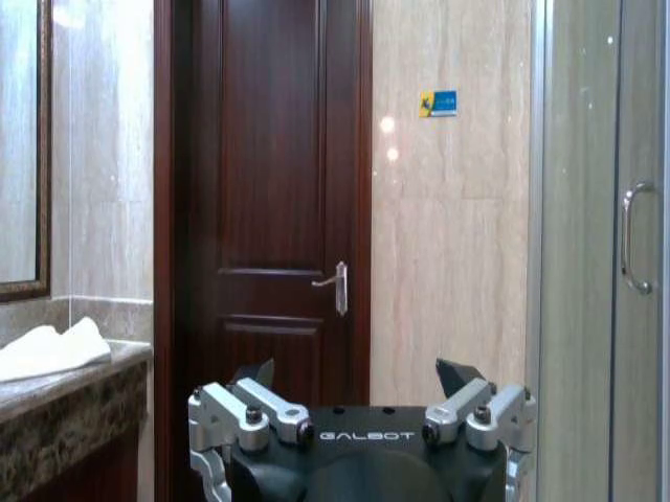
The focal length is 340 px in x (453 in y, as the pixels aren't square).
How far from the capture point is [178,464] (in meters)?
1.312

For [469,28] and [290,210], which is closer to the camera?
[469,28]

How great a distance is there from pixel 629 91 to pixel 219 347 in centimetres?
136.9

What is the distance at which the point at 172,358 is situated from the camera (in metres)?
1.274

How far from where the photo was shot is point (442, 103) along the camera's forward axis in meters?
1.134

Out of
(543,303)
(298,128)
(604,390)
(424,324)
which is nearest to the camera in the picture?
(604,390)

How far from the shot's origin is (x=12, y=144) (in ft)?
4.392

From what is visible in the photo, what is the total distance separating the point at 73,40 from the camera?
133.1 cm

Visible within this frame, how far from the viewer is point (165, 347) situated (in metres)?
1.255

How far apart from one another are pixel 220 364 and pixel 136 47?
976mm

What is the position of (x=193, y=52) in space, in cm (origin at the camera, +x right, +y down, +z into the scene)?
(-60.1, -61.1, 136.6)

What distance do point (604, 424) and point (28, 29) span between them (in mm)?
2114

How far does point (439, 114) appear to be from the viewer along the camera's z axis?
113.7 cm

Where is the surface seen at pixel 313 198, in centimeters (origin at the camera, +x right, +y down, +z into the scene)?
(-10.5, -15.9, 128.8)

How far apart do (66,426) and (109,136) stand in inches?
31.83

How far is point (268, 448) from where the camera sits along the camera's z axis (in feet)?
0.402

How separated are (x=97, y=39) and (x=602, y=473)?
1906mm

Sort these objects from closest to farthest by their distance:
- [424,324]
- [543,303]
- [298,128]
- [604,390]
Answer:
[604,390], [543,303], [424,324], [298,128]

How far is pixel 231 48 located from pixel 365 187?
709 millimetres

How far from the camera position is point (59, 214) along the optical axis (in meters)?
1.302

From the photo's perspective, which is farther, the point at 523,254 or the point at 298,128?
the point at 298,128

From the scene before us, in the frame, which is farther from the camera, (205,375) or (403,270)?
(205,375)

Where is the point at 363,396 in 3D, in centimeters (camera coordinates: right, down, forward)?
(7.6, 36.3, 114.8)
